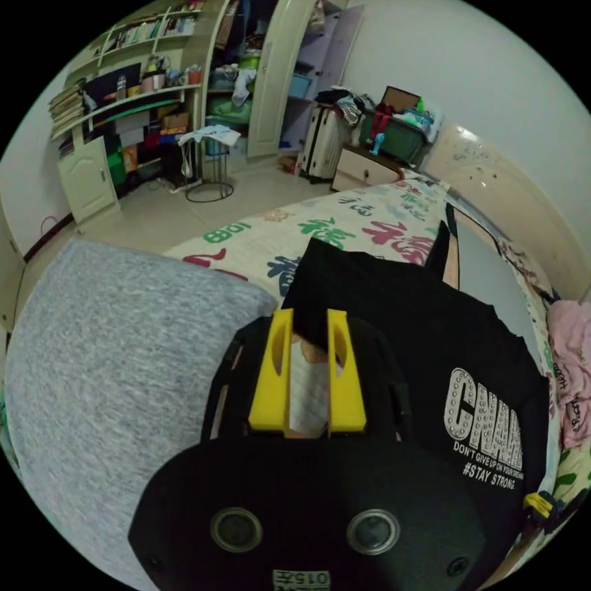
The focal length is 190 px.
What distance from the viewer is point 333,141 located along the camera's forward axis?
1.577m

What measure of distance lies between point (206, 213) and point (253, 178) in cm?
84.5

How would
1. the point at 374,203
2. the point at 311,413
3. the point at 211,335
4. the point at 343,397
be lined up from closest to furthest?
1. the point at 343,397
2. the point at 211,335
3. the point at 311,413
4. the point at 374,203

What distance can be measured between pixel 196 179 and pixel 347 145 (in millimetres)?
1434

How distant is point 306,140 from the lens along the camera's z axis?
67.54 inches

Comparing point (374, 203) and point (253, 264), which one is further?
point (374, 203)

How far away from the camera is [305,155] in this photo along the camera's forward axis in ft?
5.955

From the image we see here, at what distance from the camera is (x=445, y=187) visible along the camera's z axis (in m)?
1.236

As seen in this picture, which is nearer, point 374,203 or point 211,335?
point 211,335

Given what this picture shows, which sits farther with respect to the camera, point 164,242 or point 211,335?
point 164,242

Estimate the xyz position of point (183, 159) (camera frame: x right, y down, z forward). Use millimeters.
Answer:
(-970, -1158, 1251)

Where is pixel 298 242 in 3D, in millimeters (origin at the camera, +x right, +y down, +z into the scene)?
(6, -108, 382)

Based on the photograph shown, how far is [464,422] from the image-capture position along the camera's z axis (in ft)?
0.564

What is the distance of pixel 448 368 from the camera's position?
8.61 inches

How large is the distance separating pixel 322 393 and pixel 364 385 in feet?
0.489

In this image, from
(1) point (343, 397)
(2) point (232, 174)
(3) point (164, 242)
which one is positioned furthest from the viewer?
(2) point (232, 174)

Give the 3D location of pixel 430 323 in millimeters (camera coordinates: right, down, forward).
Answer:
(221, 44, 264)

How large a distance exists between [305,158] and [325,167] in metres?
0.254

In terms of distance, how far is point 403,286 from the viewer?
314mm

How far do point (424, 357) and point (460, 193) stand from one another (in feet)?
6.430

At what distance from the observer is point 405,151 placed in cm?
125.1

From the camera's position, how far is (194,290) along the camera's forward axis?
134mm

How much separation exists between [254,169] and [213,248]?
7.444 ft
